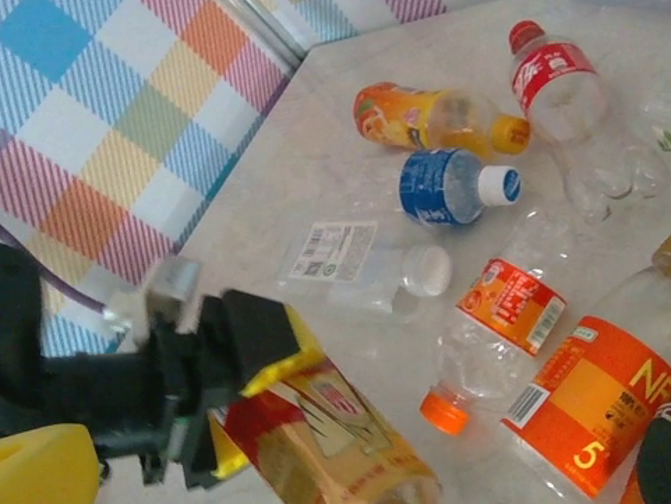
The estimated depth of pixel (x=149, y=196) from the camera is 83.8 cm.
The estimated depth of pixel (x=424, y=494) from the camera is 26.4 cm.
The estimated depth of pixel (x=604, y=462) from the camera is 25.8 cm.
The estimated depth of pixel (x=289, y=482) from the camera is 27.0 cm.
